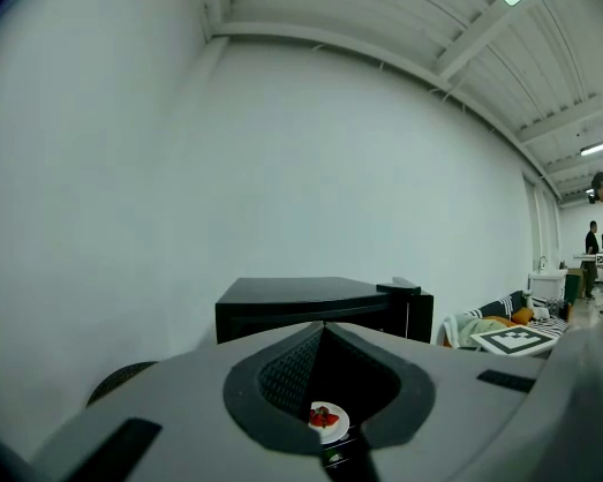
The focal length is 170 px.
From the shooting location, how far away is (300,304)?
0.928ft

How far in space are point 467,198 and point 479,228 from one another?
11.58 inches

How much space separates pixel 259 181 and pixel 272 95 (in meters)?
0.59

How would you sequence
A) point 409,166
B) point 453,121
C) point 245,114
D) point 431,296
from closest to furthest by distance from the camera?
1. point 431,296
2. point 245,114
3. point 409,166
4. point 453,121

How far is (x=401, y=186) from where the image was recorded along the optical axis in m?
0.95

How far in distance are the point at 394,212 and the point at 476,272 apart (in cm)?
101.1

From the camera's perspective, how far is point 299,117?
2.892ft

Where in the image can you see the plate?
(336, 434)

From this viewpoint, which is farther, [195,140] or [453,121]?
[453,121]

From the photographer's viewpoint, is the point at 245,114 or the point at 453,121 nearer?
the point at 245,114

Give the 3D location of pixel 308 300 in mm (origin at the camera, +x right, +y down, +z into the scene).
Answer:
(11, 102, 289)

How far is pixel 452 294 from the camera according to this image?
967 millimetres

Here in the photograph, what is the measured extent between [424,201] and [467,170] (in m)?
0.77

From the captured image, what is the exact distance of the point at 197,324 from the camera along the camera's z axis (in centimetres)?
73.8

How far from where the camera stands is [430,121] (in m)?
1.05

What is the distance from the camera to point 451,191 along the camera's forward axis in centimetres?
102.2

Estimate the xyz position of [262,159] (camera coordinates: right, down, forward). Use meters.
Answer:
(-0.205, -0.411, 0.835)

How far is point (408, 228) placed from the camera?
93.4cm
